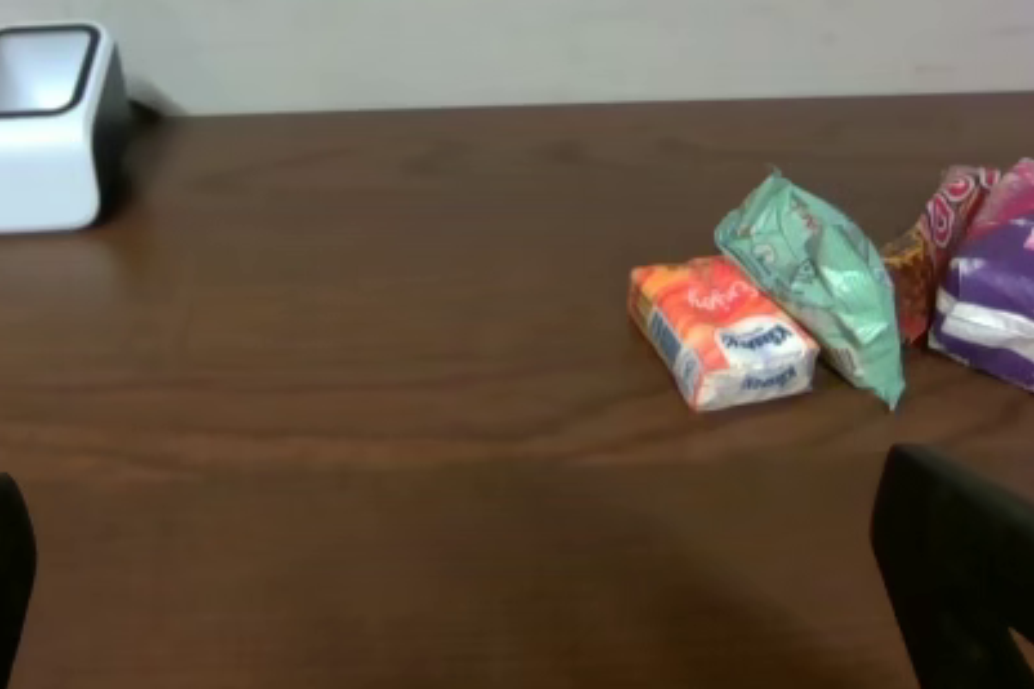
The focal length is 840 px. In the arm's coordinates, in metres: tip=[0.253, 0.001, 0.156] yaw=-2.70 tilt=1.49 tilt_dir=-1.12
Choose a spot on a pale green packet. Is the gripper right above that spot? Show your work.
Pale green packet: pixel (787, 236)
Where the gripper would land: below the image
Offset right in the image ~ 0.153 m
Offset up in the image ~ 0.263 m
Image right, in the arm's axes = (cos(yaw), sin(yaw)) = (cos(-2.70), sin(-2.70)) = (-0.904, -0.427)
Image up, in the arm's axes = (-sin(yaw), cos(yaw)) = (0.427, -0.904)
Move = offset right * image right + offset up * image up = 0.153 * (-0.904, -0.427) + 0.263 * (0.427, -0.904) = (-0.026, -0.303) m
Goal = tip + move = (0.253, 0.001) + (-0.026, -0.303) = (0.227, -0.302) m
Length of the move = sqrt((-0.026)**2 + (-0.303)**2) = 0.304 m
Lined up (within 0.02 m)? 0.304 >= 0.02, so no
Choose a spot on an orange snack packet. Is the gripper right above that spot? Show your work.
Orange snack packet: pixel (736, 349)
Where the gripper would land: below the image
Offset right in the image ~ 0.117 m
Offset up in the image ~ 0.210 m
Image right, in the arm's axes = (cos(yaw), sin(yaw)) = (cos(-2.70), sin(-2.70)) = (-0.904, -0.427)
Image up, in the arm's axes = (-sin(yaw), cos(yaw)) = (0.427, -0.904)
Move = offset right * image right + offset up * image up = 0.117 * (-0.904, -0.427) + 0.210 * (0.427, -0.904) = (-0.016, -0.240) m
Goal = tip + move = (0.253, 0.001) + (-0.016, -0.240) = (0.237, -0.239) m
Length of the move = sqrt((-0.016)**2 + (-0.240)**2) = 0.241 m
Lined up (within 0.02 m)? 0.241 >= 0.02, so no
